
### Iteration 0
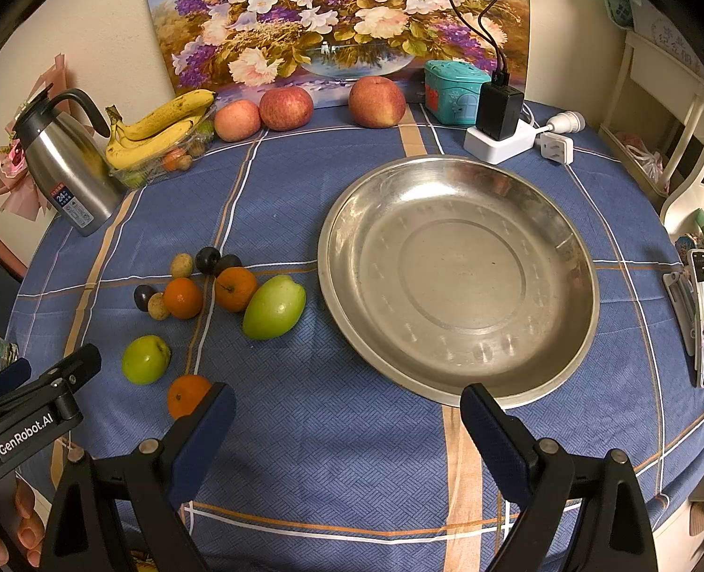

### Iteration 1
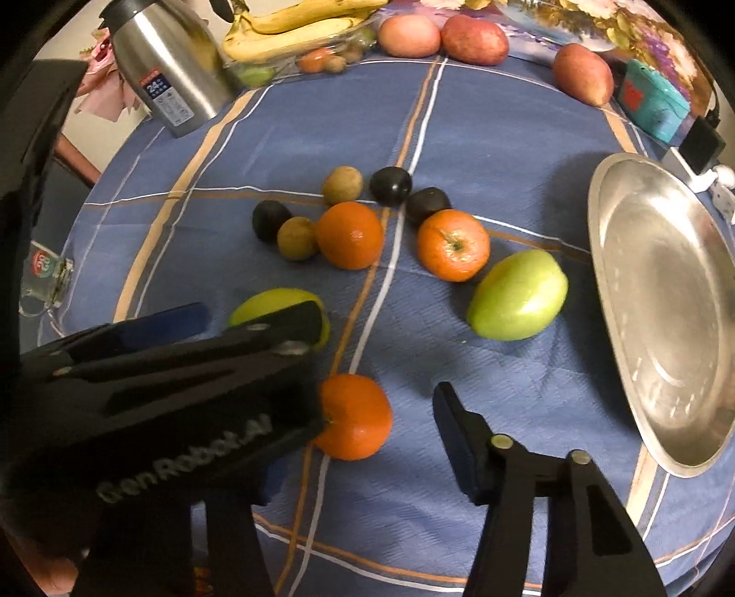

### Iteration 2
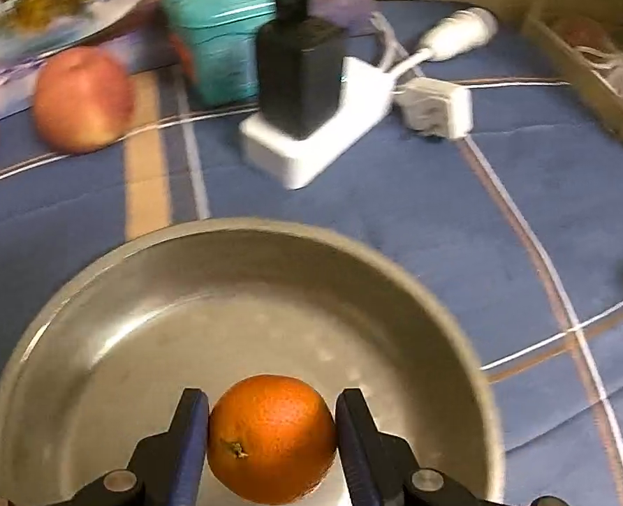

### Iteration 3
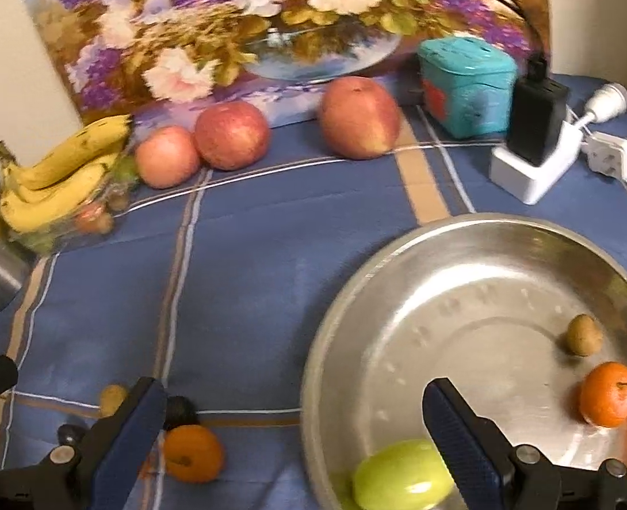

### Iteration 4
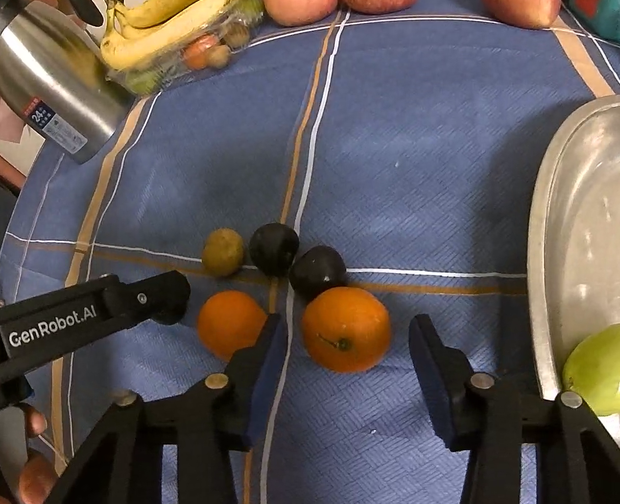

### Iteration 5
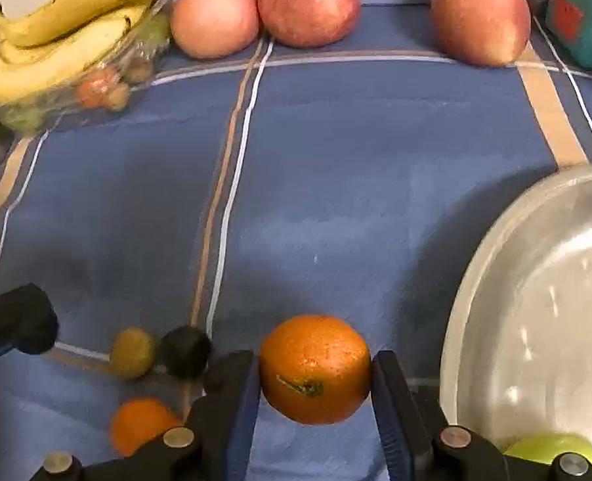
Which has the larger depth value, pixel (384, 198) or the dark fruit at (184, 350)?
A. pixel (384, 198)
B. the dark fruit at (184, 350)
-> A.
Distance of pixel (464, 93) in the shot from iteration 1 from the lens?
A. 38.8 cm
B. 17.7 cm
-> B.
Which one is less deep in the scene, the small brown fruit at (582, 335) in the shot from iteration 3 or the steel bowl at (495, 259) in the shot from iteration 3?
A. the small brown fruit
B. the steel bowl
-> A.
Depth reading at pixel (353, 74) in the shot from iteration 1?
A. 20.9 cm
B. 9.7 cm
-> A.
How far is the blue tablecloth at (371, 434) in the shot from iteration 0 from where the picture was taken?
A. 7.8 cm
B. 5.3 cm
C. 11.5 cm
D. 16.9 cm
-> D.
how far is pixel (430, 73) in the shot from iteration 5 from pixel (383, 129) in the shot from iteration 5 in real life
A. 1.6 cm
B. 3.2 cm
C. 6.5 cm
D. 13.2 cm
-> C.
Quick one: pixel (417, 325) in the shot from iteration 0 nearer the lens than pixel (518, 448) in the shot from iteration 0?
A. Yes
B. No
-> B.
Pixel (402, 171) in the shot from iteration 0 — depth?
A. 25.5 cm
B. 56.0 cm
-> A.
